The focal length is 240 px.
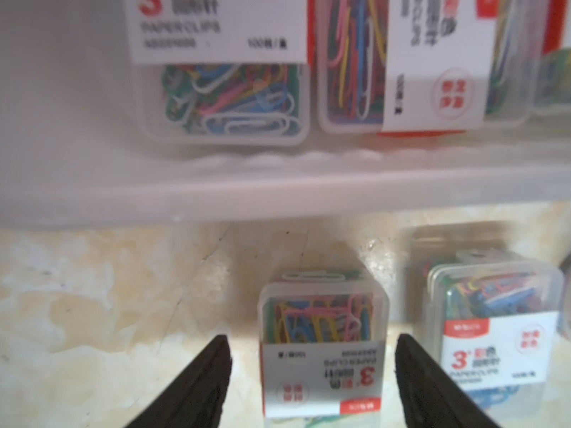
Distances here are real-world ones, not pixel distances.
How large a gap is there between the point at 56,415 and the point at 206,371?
0.11m

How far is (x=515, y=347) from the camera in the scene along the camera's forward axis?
89mm

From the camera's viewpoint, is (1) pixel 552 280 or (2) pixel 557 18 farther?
(1) pixel 552 280

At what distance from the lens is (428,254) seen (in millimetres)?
107

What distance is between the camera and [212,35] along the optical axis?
0.217ft

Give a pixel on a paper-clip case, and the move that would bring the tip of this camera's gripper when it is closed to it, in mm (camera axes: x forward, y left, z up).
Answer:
(324, 315), offset (-1, -5, 12)

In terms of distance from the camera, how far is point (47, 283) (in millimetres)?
117

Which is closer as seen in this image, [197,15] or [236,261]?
[197,15]

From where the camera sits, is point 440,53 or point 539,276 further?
point 539,276

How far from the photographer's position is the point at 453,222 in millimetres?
104

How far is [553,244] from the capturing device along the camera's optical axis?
0.10 meters

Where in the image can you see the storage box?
[298, 192]

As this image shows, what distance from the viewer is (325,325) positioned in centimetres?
9.4

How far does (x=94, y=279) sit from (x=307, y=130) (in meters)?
0.11

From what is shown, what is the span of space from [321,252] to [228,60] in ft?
0.25

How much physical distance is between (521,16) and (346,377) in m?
0.13

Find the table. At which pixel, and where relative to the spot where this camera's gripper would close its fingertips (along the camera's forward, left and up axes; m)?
(76, 315), offset (0.025, 0.104, 0.007)

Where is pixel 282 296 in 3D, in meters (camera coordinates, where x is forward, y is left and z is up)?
(0.095, 0.001, -0.030)

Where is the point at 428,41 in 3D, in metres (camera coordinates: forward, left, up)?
(0.065, -0.041, 0.047)

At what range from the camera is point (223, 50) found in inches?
2.62
